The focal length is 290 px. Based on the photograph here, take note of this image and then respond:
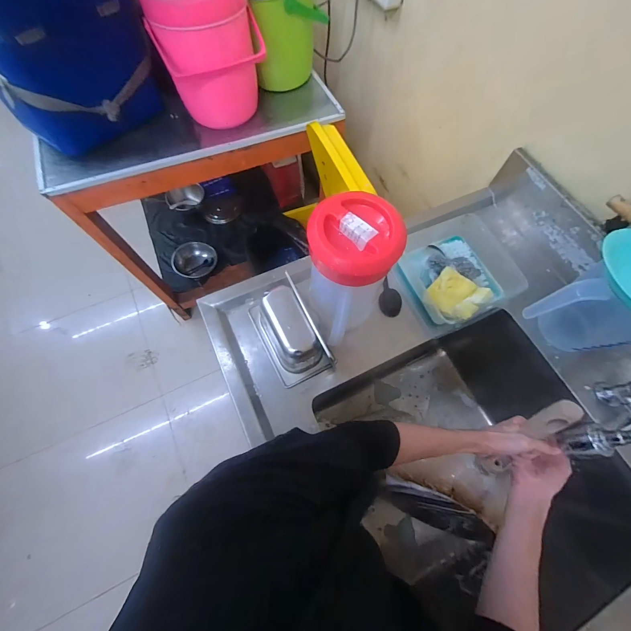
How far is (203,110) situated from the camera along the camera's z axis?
0.724 metres

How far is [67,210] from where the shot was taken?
737 millimetres

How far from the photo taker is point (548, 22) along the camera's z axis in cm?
50.8

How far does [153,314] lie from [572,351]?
1622 mm

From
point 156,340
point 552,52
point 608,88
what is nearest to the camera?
point 608,88

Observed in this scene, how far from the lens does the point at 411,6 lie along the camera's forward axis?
724 millimetres

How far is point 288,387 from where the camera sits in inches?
21.01

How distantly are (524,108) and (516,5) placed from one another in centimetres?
17.2

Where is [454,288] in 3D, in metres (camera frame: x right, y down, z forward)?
(0.266, -0.053, 0.556)

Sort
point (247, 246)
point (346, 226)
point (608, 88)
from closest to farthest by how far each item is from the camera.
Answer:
point (346, 226) < point (608, 88) < point (247, 246)

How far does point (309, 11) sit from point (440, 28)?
1.070 feet

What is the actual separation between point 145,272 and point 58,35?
26.03 inches

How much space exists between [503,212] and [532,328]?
0.293 meters

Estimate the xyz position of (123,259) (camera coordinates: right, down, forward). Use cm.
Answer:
(-65.1, -19.0, 98.1)

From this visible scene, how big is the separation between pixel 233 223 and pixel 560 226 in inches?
54.54

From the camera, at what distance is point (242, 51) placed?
69.2cm

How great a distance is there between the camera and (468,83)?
0.671 metres

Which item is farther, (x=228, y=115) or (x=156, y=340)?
(x=156, y=340)

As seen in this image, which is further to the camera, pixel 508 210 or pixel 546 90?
pixel 508 210

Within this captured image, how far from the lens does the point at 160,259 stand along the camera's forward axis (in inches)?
55.48

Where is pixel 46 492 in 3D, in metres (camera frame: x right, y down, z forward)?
(-1.151, 0.759, 1.241)

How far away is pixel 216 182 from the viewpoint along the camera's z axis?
1.499 m

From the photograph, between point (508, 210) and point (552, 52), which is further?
point (508, 210)
